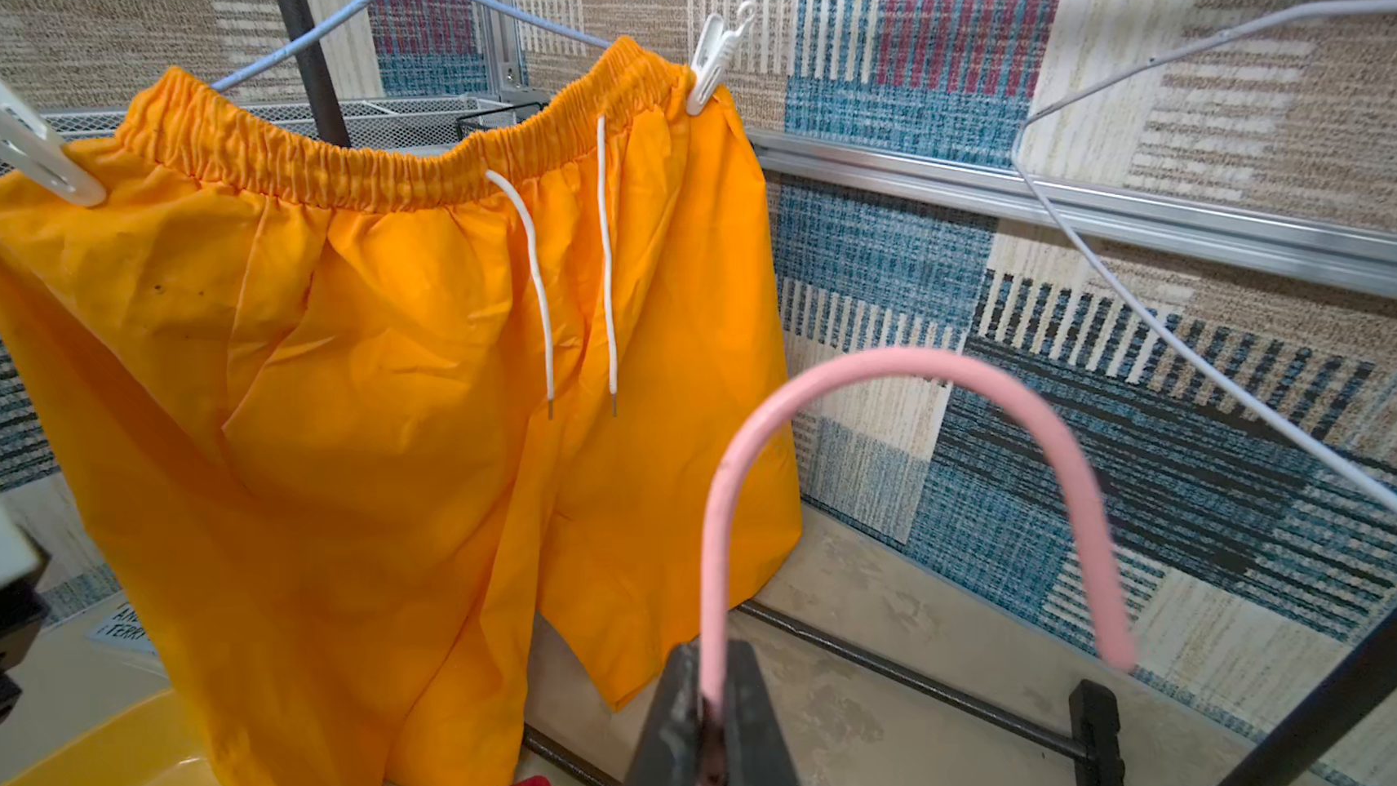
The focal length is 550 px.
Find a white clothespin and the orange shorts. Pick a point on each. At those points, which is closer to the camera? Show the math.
White clothespin: at (719, 38), depth ~ 37.6 cm
Orange shorts: at (272, 330), depth ~ 28.2 cm
Comparison: 28.2 < 37.6
Closer to the camera: orange shorts
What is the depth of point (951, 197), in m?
0.443
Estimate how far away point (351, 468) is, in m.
0.336
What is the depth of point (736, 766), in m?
0.069
